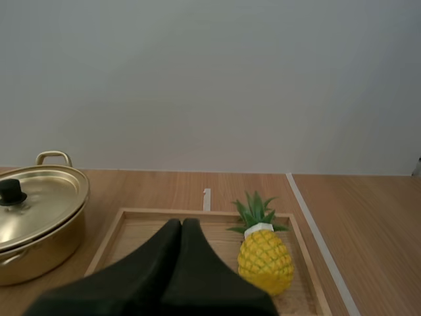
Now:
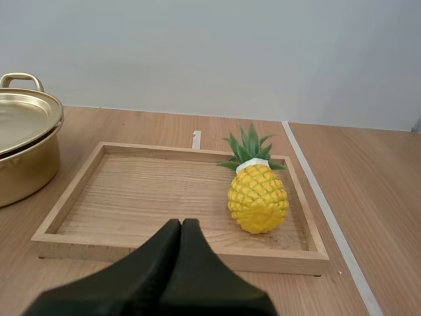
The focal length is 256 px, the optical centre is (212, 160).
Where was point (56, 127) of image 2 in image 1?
[84, 202]
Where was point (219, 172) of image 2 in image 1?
[229, 233]
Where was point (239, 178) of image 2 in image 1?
[246, 244]
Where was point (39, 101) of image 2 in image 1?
[69, 176]
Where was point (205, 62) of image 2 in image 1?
[211, 127]
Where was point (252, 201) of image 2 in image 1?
[260, 269]
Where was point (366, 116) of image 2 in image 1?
[365, 165]
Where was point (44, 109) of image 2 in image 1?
[73, 184]
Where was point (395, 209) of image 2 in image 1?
[400, 263]
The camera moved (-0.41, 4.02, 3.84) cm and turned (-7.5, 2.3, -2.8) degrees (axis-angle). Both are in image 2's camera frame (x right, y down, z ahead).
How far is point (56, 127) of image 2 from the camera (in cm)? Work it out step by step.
Match in image 1: (84, 202)
Lens distortion: small
With the camera's turn undone = (84, 202) rotated by (7.5, -2.3, 2.8) degrees = (71, 162)
Disparity in y = 162 − 127 = 35 px
Pixels from centre = 162 − 160 = 2 px
Depth = (focal length × move down − pixels from centre × move ahead) / disparity = (256 × 4.02 − 2 × 3.84) / 35 = (1029.12 − 7.68) / 35 = 1021.44 / 35 = 29.2 cm
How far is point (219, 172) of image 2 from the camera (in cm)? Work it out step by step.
Match in image 1: (229, 233)
Lens distortion: small
With the camera's turn undone = (229, 233) rotated by (7.5, -2.3, 2.8) degrees = (216, 198)
Disparity in y = 198 − 172 = 26 px
Pixels from centre = 198 − 160 = 38 px
Depth = (focal length × move down − pixels from centre × move ahead) / disparity = (256 × 4.02 − 38 × 3.84) / 26 = (1029.12 − 145.92) / 26 = 883.2 / 26 = 34.0 cm
